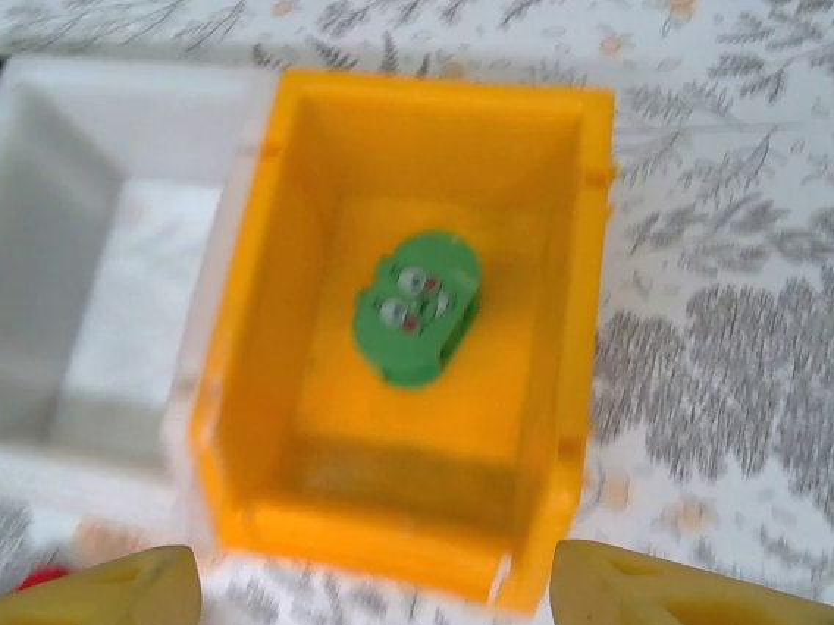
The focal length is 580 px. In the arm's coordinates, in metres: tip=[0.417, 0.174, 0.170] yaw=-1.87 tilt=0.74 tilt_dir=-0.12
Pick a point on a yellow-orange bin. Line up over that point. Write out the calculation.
Yellow-orange bin: pixel (441, 484)
Spot straight below the gripper: (426, 545)
Error right in the picture ≈ 0.005 m
Error up in the picture ≈ 0.022 m
Picture right, in the arm's axes = (cos(yaw), sin(yaw)) = (cos(-1.87), sin(-1.87)) = (-0.295, -0.956)
Picture up, in the arm's axes = (-sin(yaw), cos(yaw)) = (0.956, -0.295)
Move = error right · picture right + error up · picture up = 0.005 · (-0.295, -0.956) + 0.022 · (0.956, -0.295) = (0.020, -0.011) m
Goal = tip + move = (0.417, 0.174) + (0.020, -0.011) = (0.437, 0.163) m
Distance to move = √(0.020² + (-0.011)²) = 0.023 m
Lined up to begin with (within 0.02 m)? 0.023 ≥ 0.02, so no
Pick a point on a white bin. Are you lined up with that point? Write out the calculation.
White bin: pixel (56, 341)
Spot straight below the gripper: (426, 545)
Error right in the picture ≈ -0.173 m
Error up in the picture ≈ 0.093 m
Picture right, in the arm's axes = (cos(yaw), sin(yaw)) = (cos(-1.87), sin(-1.87)) = (-0.295, -0.956)
Picture up, in the arm's axes = (-sin(yaw), cos(yaw)) = (0.956, -0.295)
Move = error right · picture right + error up · picture up = -0.173 · (-0.295, -0.956) + 0.093 · (0.956, -0.295) = (0.140, 0.138) m
Goal = tip + move = (0.417, 0.174) + (0.140, 0.138) = (0.557, 0.312) m
Distance to move = √(0.140² + 0.138²) = 0.197 m
Lined up (within 0.02 m)? 0.197 ≥ 0.02, so no
